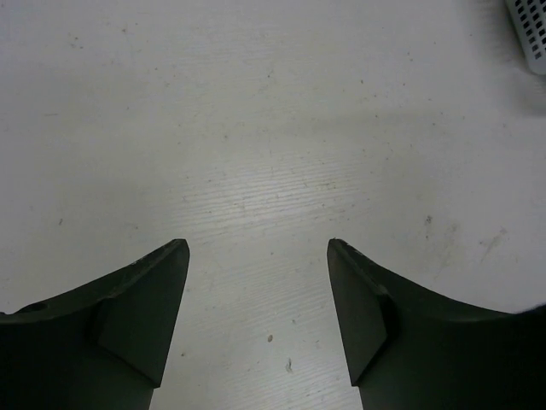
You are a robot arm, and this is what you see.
Distance of pixel column 259, row 290 from the lens?
A: 44.3 cm
B: 17.8 cm
C: 69.9 cm
D: 28.1 cm
-> D
Distance of pixel column 403, row 124 from the lens?
A: 35.5 cm
B: 21.0 cm
C: 60.1 cm
-> A
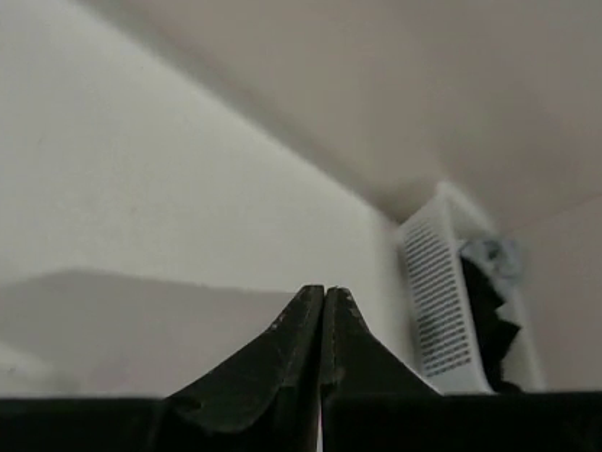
Distance of pixel column 300, row 317 from the lens?
A: 11.7 cm
B: 5.5 cm
C: 2.6 cm
-> A
Distance of pixel column 450, row 333 from the lens?
A: 75.2 cm
B: 118.8 cm
-> A
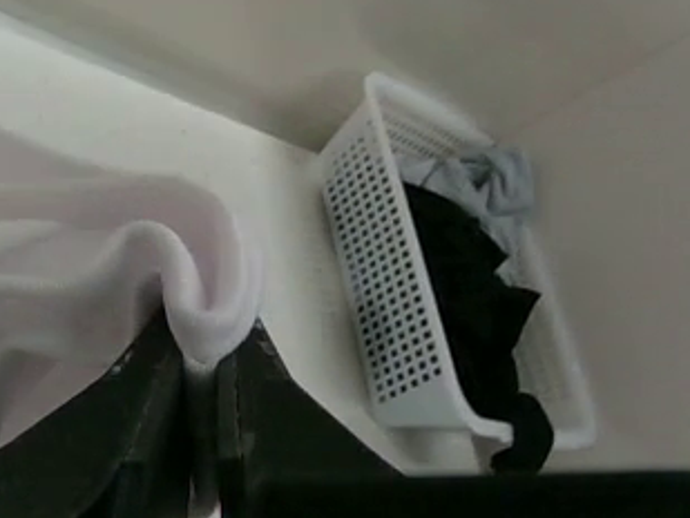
Distance of pixel column 523, row 132 from the lens?
A: 205.2 cm
B: 97.6 cm
-> B
Distance of pixel column 474, row 81 from the lens?
A: 87.4 cm
B: 191.1 cm
-> A
